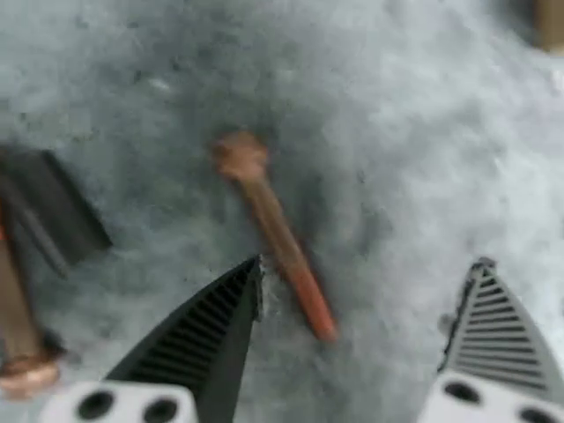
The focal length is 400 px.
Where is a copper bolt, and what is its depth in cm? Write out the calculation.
Location: (273, 233)
Opposite edges: (227, 135), (331, 311)
Apparent span = √((331 - 227)² + (311 - 135)²) = 204 px
Actual span ≈ 6.9 cm
Depth = focal length × actual span / apparent span = 400 × 6.9 / 204 = 13.5 cm
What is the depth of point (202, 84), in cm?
12.6
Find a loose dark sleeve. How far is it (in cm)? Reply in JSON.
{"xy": [48, 211], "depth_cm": 11.0}
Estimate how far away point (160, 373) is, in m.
0.08
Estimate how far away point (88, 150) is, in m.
0.12
